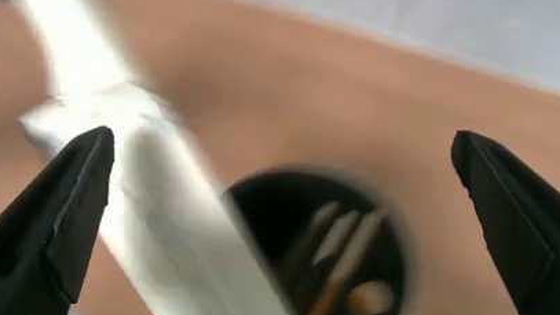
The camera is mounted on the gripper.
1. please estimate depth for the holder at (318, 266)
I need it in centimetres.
Roughly 31cm.
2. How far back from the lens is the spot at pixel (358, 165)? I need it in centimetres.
Roughly 63cm.
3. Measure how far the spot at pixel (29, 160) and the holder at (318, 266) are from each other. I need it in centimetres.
Roughly 54cm.
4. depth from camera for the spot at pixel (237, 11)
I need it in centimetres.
Roughly 88cm.
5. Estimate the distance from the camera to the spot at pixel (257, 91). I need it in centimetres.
Roughly 74cm.
